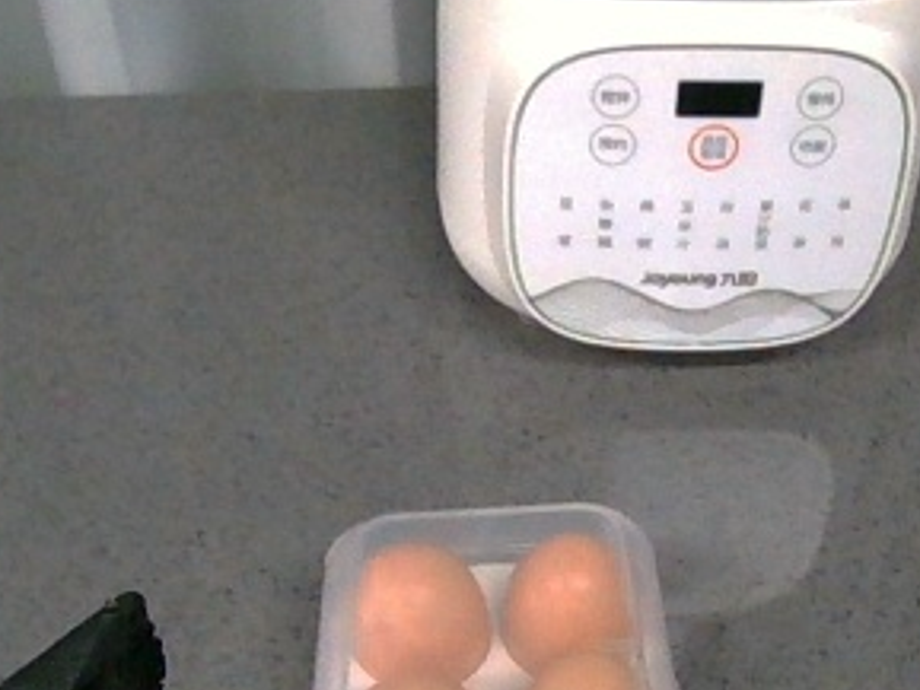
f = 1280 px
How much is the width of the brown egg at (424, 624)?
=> 3.6 centimeters
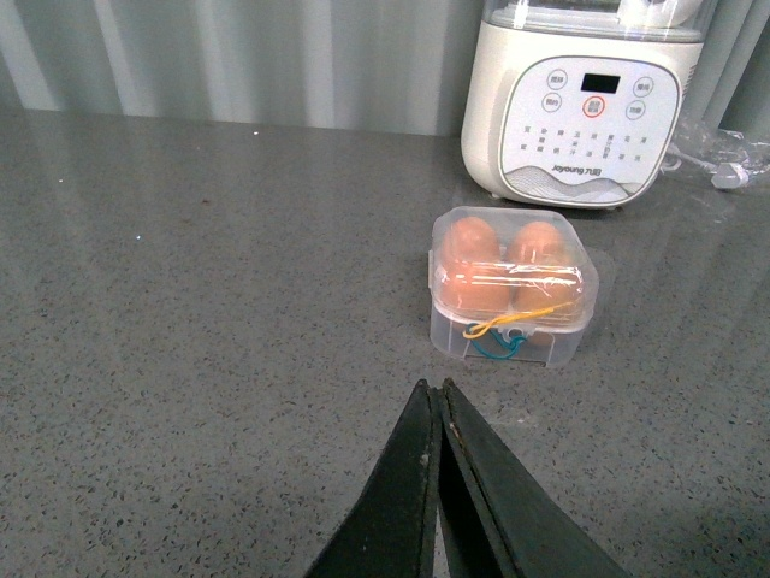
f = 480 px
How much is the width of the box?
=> 10.3 centimeters
